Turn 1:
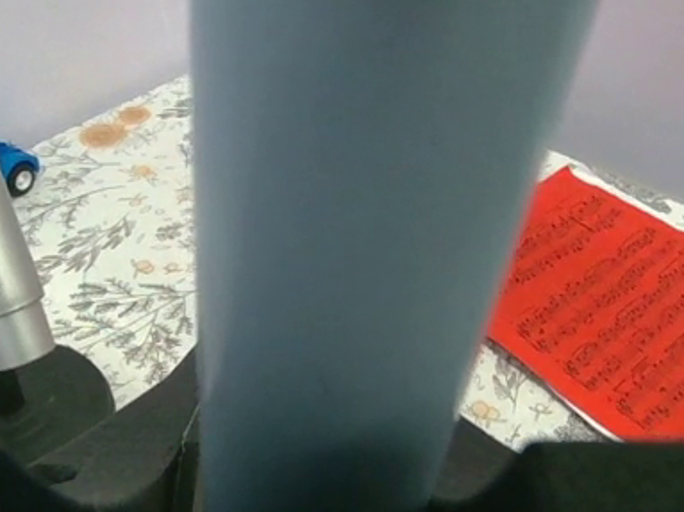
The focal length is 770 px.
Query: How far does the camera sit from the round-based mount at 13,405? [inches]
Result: About 15.9 inches.
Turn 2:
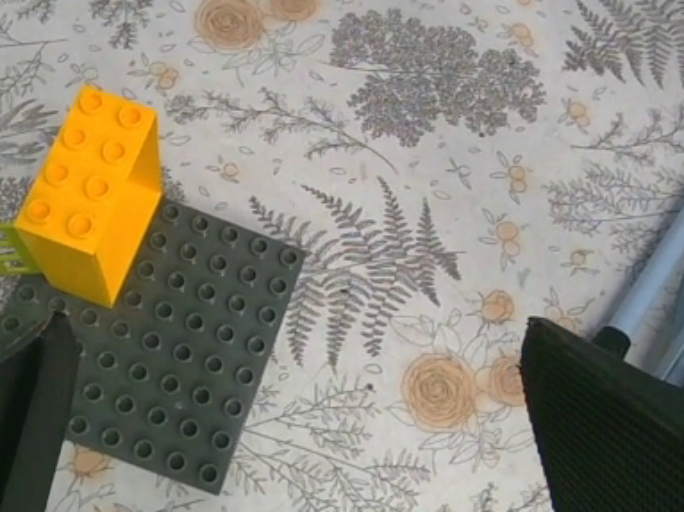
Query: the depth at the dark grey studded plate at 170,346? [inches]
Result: The dark grey studded plate at 170,346 sits about 14.6 inches away.
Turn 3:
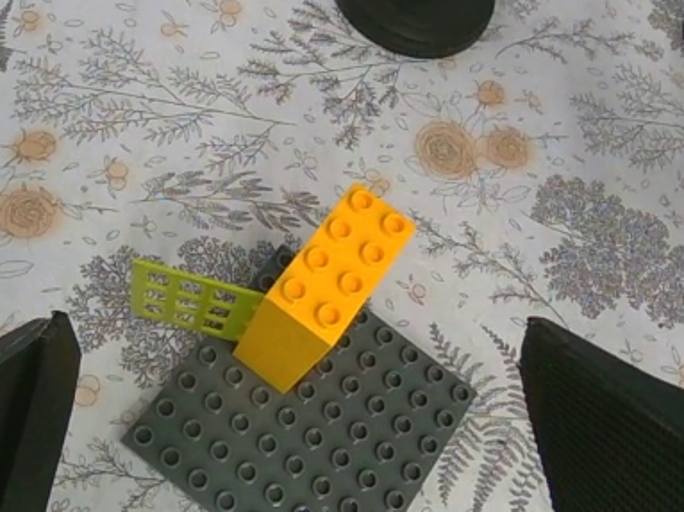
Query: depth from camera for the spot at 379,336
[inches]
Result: Close to 15.5 inches.
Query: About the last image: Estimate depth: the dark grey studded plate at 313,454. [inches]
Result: 14.5 inches, roughly.
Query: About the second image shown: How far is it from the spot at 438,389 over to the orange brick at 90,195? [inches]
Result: Somewhere around 8.1 inches.
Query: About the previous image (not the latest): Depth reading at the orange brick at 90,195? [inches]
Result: Roughly 11.1 inches from the viewpoint.
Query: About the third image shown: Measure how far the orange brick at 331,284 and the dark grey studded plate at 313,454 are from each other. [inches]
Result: My estimate is 4.4 inches.
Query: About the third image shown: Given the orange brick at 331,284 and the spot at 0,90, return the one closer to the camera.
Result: The orange brick at 331,284 is nearer.
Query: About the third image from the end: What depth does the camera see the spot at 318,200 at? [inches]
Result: That's 2.0 inches.
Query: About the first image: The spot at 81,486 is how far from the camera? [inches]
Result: Roughly 2.7 inches from the viewpoint.
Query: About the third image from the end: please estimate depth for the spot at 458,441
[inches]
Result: Approximately 3.4 inches.
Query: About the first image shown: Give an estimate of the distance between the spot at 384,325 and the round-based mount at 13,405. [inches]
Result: Somewhere around 15.7 inches.
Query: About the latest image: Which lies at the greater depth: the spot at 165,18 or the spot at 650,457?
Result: The spot at 165,18.
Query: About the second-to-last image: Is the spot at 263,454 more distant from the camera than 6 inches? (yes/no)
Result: yes
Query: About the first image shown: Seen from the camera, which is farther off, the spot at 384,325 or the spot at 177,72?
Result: I'd go with the spot at 177,72.
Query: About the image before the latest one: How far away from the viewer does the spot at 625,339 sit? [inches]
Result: About 16.1 inches.
